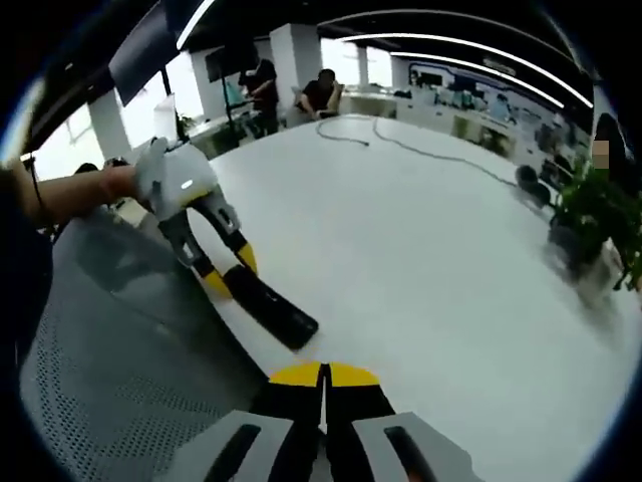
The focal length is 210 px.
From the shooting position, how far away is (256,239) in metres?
0.34

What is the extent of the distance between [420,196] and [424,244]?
0.484 ft

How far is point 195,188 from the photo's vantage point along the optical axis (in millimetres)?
158

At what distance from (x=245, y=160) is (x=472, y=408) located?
80.1cm

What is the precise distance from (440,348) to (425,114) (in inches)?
108.21

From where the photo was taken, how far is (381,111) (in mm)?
2755

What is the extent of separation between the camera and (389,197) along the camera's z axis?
1.288 feet

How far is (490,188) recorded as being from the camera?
16.51 inches

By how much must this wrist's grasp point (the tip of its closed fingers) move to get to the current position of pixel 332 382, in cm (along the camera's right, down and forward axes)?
(-0.7, -0.3, -4.8)

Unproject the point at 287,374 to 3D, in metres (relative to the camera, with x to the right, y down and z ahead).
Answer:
(-0.016, 0.052, 0.085)

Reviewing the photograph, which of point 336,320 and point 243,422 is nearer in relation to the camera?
point 243,422

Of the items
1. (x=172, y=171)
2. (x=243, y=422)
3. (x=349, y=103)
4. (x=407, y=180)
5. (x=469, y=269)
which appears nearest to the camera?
(x=243, y=422)

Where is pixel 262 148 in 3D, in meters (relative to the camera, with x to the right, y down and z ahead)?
(-0.222, -0.413, 0.696)

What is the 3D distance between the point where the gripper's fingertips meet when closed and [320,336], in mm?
98

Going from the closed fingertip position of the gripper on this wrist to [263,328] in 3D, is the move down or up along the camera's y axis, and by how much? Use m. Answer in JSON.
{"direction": "down", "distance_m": 0.026}

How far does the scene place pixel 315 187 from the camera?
43.6 centimetres

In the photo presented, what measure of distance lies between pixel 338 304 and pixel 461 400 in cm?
18.5

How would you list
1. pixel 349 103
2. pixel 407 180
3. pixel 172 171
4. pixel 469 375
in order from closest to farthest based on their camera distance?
pixel 172 171 < pixel 469 375 < pixel 407 180 < pixel 349 103

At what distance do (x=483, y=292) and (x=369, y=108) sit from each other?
3.47 meters

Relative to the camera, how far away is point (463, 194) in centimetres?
39.6

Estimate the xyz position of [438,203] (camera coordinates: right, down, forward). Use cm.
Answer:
(23.7, -11.1, 37.3)

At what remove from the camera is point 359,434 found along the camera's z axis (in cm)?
4.7

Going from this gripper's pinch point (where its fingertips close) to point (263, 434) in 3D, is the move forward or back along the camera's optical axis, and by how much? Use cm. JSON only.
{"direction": "back", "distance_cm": 8.3}

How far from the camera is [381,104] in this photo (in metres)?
2.66

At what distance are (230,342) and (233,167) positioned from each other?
56.4cm

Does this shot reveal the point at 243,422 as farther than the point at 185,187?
No

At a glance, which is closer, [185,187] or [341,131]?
[185,187]
